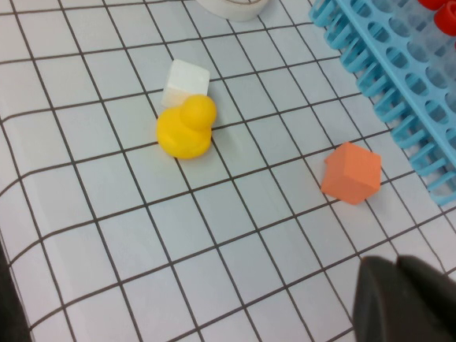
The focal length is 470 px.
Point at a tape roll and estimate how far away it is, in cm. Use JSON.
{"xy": [236, 11], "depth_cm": 47.9}
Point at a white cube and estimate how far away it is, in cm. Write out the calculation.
Pixel: (187, 78)
Edges: (166, 81), (206, 93)
Apparent size = sqrt((206 - 166)^2 + (93 - 81)^2) = 42 px
Physical size ≈ 3.6 cm
Distance = focal length * physical size / apparent size = 470 * 3.6 / 42 = 40.3 cm
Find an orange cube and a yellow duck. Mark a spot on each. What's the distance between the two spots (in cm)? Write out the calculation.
Orange cube: at (351, 180), depth ≈ 40.3 cm
Yellow duck: at (183, 125), depth ≈ 38.2 cm
Offset in the image plane ≈ 14.8 cm
Depth offset = 40.3 - 38.2 = 2.1 cm
Total distance = sqrt(offset in the image plane^2 + depth offset^2) = sqrt(14.8^2 + 2.1^2) = 14.9 cm
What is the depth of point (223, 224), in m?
0.380
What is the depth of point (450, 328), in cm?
8.3
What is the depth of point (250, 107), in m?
0.445
